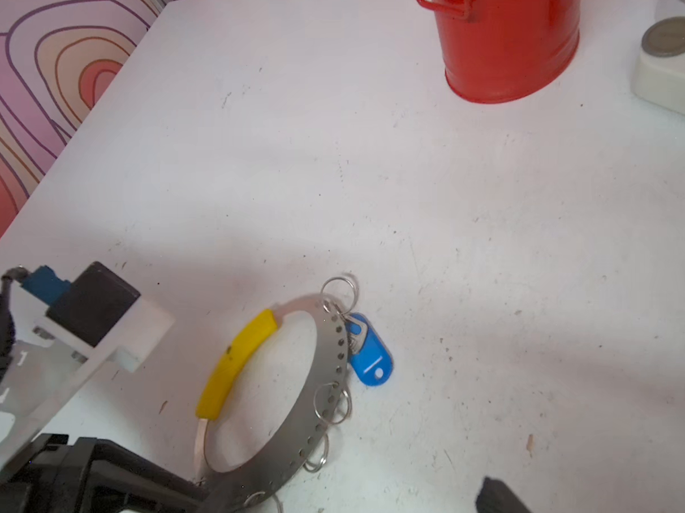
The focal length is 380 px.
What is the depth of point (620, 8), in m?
0.26
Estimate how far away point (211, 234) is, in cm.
33.9
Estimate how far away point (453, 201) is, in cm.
25.1
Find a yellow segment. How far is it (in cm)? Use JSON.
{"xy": [262, 327], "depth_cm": 26.4}
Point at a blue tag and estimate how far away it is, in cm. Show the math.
Position in the image: (371, 360)
Endpoints: (348, 315), (382, 383)
Apparent span = sqrt((382 - 348)**2 + (383 - 315)**2) = 76 px
True span ~ 4.7 cm
Depth = focal length * true span / apparent span = 380 * 4.7 / 76 = 23.5 cm
